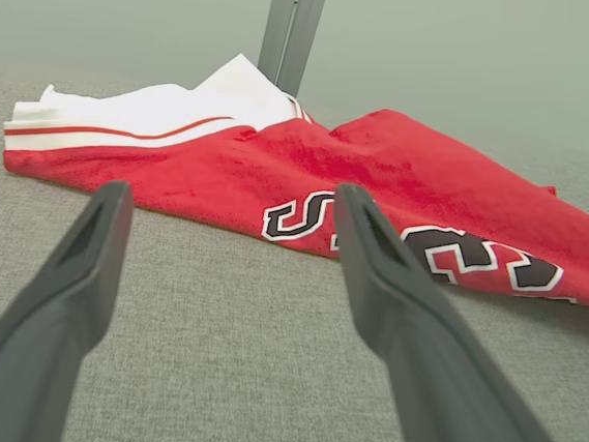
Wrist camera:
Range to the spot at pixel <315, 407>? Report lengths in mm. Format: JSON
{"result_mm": 220}

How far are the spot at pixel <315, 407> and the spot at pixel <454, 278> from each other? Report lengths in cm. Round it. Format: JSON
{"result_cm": 11}

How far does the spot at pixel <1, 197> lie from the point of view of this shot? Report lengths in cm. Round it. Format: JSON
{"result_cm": 26}

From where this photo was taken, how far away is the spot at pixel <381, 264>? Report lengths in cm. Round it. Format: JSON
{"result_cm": 9}

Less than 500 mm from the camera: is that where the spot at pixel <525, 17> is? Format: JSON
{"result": false}

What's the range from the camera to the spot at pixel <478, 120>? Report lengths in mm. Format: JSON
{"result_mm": 852}

